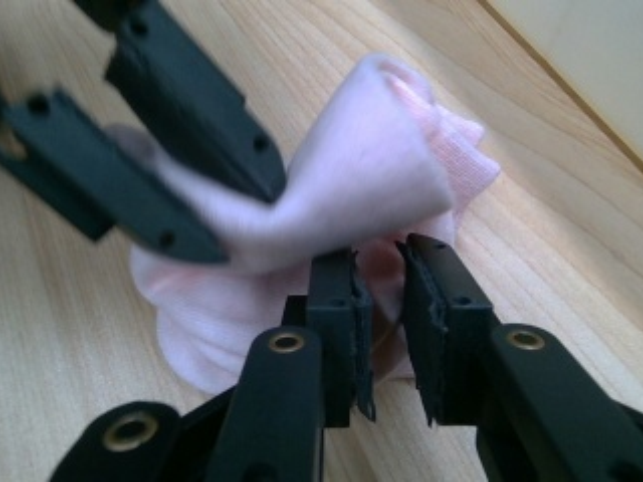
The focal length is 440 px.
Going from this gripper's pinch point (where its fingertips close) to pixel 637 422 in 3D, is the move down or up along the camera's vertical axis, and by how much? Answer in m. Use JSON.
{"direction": "down", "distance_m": 0.016}

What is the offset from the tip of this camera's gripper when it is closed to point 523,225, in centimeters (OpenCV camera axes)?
(5.0, -1.1, 2.3)

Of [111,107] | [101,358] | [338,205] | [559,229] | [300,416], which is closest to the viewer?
[300,416]

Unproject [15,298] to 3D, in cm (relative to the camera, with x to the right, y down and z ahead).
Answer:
(-8.3, 1.6, 12.1)

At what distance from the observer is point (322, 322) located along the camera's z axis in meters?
0.064

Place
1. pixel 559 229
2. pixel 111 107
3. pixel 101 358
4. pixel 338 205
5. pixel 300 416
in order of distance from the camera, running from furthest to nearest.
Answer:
pixel 111 107 → pixel 559 229 → pixel 101 358 → pixel 338 205 → pixel 300 416

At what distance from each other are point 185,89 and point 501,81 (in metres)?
0.132

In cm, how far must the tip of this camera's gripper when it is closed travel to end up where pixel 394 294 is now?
2.1

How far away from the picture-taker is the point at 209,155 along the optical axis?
8.3 cm

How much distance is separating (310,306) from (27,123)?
5.0cm

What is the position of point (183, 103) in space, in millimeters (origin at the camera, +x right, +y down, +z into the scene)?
(-25, -25, 79)

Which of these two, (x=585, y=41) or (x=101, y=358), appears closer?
(x=101, y=358)

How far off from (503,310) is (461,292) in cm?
6.4

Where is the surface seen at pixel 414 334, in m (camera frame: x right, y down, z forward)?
(0.017, 0.017, 0.078)

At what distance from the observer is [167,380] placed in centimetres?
11.1

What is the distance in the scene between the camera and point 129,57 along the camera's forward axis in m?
0.078

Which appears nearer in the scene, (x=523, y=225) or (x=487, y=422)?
(x=487, y=422)

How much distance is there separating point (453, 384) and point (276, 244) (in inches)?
1.54

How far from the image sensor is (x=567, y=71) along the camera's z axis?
0.156 meters

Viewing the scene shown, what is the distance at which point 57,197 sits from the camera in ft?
0.246

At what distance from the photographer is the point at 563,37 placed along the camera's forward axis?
0.499 feet

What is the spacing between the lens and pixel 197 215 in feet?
0.271

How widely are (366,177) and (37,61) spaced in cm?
15.7

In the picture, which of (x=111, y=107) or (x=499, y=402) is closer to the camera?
(x=499, y=402)

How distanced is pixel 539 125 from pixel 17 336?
0.578ft

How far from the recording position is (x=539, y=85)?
0.165 m

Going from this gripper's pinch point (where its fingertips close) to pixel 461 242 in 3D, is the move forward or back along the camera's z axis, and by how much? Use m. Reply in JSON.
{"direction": "forward", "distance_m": 0.020}
